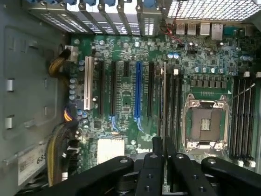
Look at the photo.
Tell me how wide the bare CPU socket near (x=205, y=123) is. 0.078 m
